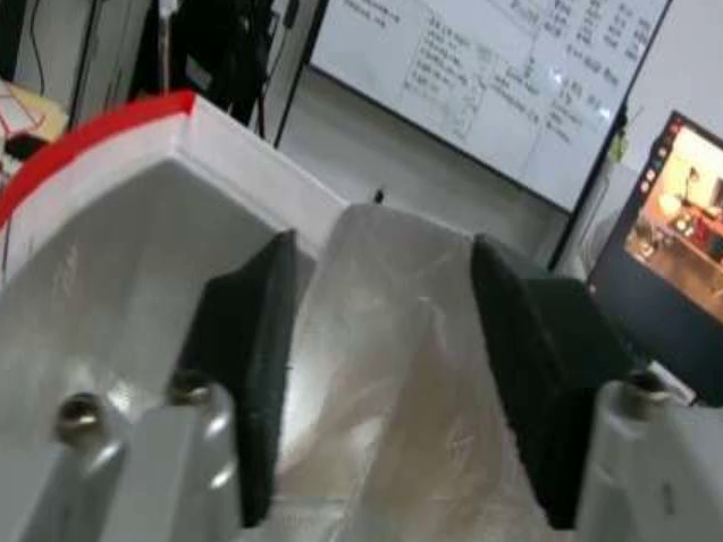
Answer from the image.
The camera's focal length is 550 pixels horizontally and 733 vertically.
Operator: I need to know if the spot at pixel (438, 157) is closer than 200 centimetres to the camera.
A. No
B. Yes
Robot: A
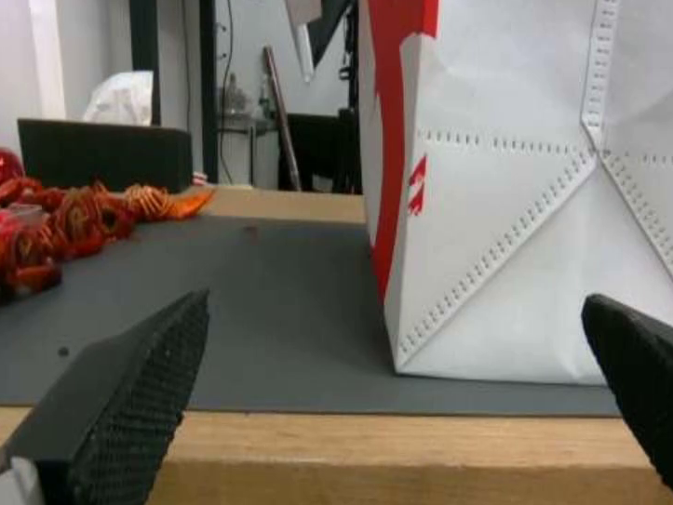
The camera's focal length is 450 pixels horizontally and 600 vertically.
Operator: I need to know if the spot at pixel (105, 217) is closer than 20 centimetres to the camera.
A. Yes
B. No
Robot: B
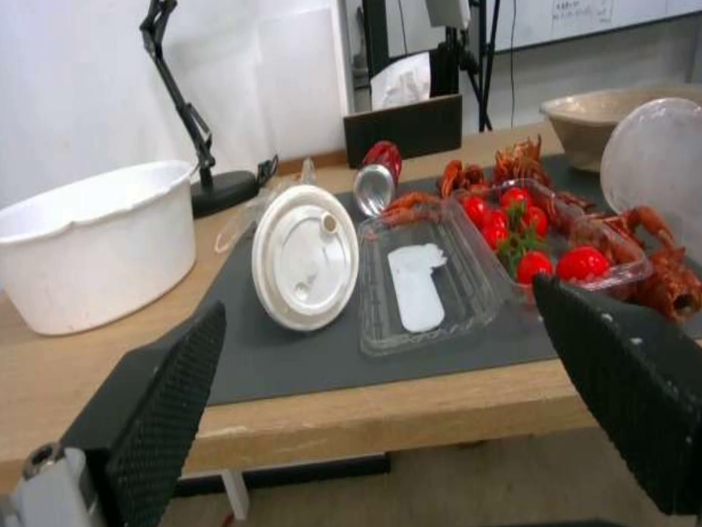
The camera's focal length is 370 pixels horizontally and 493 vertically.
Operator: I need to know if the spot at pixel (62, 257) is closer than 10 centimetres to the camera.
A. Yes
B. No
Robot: B
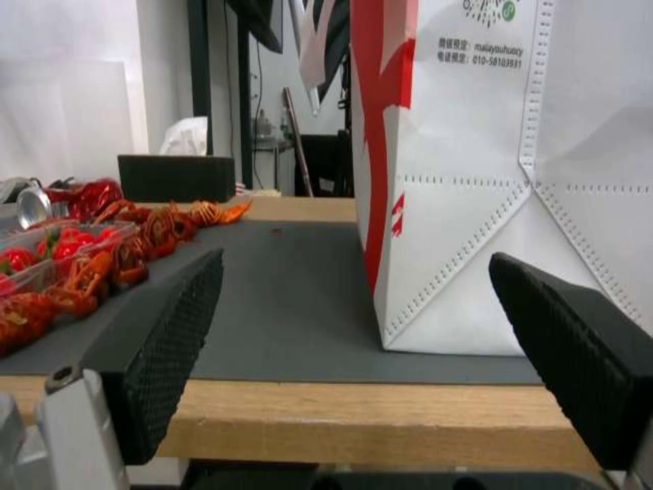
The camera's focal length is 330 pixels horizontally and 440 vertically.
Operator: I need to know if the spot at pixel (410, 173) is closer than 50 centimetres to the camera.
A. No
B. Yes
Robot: B
